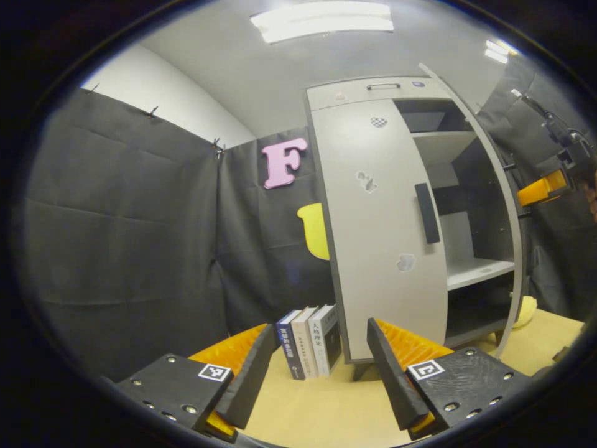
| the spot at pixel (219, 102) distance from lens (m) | 2.1 |
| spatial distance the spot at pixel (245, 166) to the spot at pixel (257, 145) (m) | 0.2 |
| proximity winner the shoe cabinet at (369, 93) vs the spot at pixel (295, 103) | shoe cabinet at (369, 93) |
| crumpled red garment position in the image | crumpled red garment not found |
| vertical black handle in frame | true |
